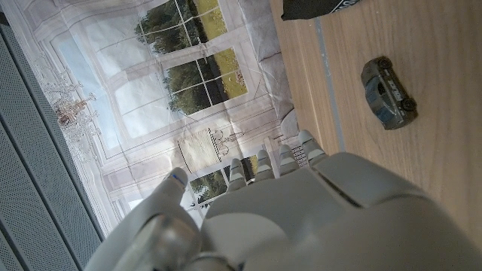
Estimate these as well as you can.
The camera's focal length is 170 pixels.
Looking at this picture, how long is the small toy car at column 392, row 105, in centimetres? 7.2 centimetres
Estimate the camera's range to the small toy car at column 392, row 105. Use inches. 6.6 inches
